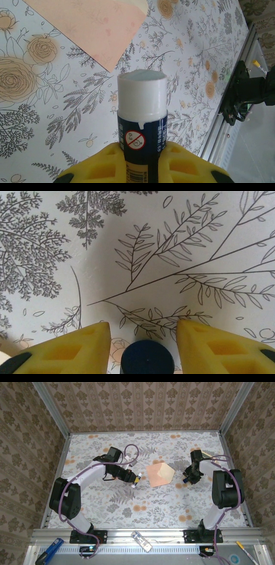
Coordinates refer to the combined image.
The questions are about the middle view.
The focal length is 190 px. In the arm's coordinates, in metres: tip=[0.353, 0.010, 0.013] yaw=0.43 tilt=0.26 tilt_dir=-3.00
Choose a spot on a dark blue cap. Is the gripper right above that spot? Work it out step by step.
Dark blue cap: pixel (147, 358)
Where the gripper would land: (146, 327)
Offset right in the picture ≈ 0.003 m
Offset up in the picture ≈ -0.008 m
Picture right, in the arm's axes = (cos(yaw), sin(yaw)) = (cos(0.43), sin(0.43)) = (0.909, 0.417)
Picture up, in the arm's axes = (-sin(yaw), cos(yaw)) = (-0.417, 0.909)
Move = offset right · picture right + offset up · picture up = 0.003 · (0.909, 0.417) + (-0.008) · (-0.417, 0.909) = (0.006, -0.006) m
New position = tip + move = (0.353, 0.010) + (0.006, -0.006) = (0.359, 0.004) m
Distance to move = √(0.006² + (-0.006)²) = 0.008 m
Lined up (within 0.02 m)? 0.008 < 0.02, so yes
